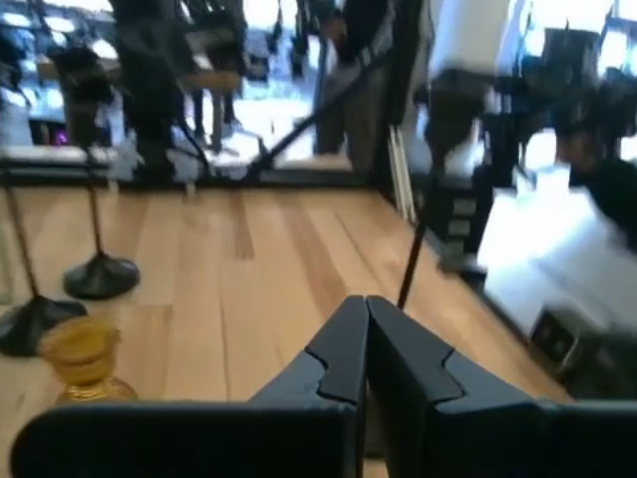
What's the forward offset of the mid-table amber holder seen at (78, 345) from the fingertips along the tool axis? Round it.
Around 11 cm to go.
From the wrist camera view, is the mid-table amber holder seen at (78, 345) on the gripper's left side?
yes
